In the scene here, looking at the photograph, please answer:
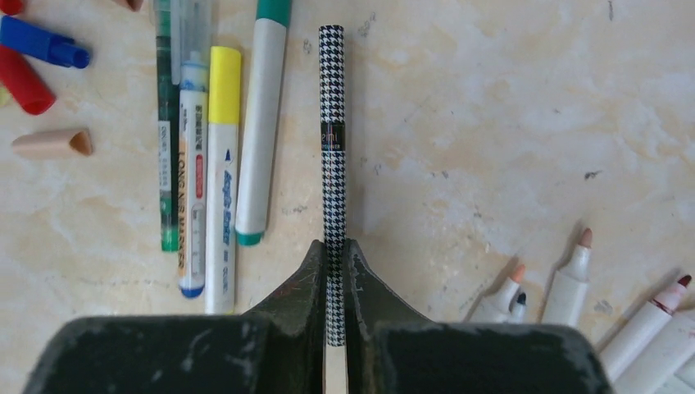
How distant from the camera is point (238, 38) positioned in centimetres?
14.8

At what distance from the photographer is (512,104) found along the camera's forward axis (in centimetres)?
14.1

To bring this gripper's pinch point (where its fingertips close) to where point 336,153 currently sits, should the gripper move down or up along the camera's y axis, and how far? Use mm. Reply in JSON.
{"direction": "up", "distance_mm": 38}

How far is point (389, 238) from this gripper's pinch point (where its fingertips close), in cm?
2.4

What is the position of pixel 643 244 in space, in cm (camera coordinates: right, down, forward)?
(12.2, 1.8, 14.4)

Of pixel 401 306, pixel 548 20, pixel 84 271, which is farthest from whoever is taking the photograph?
pixel 84 271

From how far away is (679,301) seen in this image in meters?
0.14

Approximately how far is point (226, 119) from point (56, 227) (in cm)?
11.0

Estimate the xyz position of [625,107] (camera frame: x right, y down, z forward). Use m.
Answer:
(0.108, -0.036, 0.136)

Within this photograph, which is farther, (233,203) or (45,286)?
(45,286)

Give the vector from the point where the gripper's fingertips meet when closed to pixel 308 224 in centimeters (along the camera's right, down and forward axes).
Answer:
(-1.4, -0.9, 1.0)

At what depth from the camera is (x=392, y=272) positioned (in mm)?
158

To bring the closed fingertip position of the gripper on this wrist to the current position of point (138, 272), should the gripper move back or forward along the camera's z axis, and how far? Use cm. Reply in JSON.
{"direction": "forward", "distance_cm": 2.4}

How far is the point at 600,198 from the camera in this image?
0.14 metres

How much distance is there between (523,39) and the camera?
0.446 feet

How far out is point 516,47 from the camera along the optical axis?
0.14m

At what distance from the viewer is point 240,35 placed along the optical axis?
5.81 inches

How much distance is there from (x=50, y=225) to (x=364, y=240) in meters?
0.16

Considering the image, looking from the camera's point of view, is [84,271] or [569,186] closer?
[569,186]

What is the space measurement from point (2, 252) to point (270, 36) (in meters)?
0.18

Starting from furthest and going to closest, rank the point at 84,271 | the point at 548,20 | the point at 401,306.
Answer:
1. the point at 84,271
2. the point at 548,20
3. the point at 401,306

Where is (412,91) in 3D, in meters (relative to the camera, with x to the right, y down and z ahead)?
(0.026, -0.044, 0.144)

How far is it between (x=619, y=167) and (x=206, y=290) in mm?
182

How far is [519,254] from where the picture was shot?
0.15 meters

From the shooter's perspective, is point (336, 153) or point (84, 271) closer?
point (336, 153)

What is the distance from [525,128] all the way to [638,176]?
0.05m

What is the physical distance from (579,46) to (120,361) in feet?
0.55
